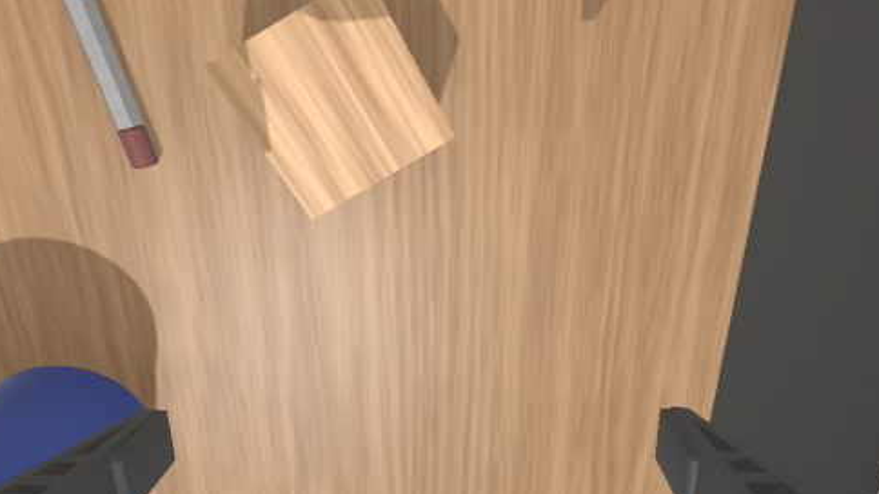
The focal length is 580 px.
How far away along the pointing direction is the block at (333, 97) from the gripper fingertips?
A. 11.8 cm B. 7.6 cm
B. 7.6 cm
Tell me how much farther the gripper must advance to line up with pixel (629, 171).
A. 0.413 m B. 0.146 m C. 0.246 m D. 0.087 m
B. 0.146 m
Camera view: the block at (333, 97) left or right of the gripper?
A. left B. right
A. left
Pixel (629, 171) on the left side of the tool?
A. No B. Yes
A. No
